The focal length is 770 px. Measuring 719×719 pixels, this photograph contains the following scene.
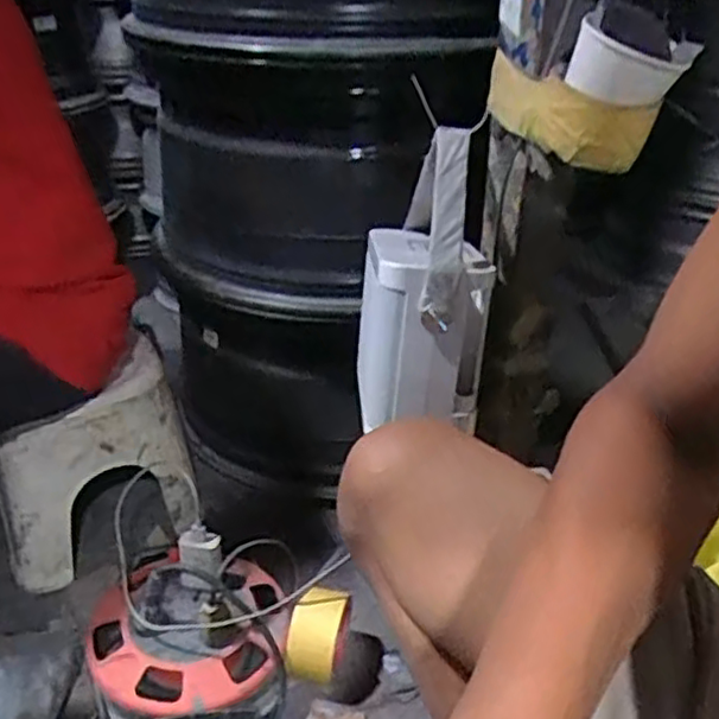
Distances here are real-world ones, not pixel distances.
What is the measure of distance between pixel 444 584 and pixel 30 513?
1.900 feet

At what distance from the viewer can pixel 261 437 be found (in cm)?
108.4

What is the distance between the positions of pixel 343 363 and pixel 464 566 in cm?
62.2

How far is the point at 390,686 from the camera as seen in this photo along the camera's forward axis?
2.680 ft

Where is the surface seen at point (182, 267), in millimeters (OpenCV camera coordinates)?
(-235, -122, 1026)

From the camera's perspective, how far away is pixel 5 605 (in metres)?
0.890

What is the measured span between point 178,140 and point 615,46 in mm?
559

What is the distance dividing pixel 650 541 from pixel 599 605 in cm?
4.4

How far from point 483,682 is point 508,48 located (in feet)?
1.601

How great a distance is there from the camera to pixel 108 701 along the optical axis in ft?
2.366

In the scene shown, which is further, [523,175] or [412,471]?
[523,175]

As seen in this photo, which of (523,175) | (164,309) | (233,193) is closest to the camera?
(523,175)

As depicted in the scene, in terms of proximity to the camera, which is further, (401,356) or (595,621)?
(401,356)

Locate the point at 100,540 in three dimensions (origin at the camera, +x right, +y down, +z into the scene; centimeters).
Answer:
(-31.2, 21.8, 92.6)

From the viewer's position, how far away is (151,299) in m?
1.500

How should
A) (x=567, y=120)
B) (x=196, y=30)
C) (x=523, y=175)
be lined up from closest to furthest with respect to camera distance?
(x=567, y=120), (x=523, y=175), (x=196, y=30)

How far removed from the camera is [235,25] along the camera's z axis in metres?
0.688

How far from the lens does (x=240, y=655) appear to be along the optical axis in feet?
2.477

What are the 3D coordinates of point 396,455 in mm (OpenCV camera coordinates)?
(25, 63, 510)

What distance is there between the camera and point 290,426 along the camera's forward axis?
1094 millimetres

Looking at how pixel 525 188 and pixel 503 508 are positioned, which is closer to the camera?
pixel 503 508

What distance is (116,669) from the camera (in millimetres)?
732

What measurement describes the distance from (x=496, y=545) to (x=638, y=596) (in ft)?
0.454
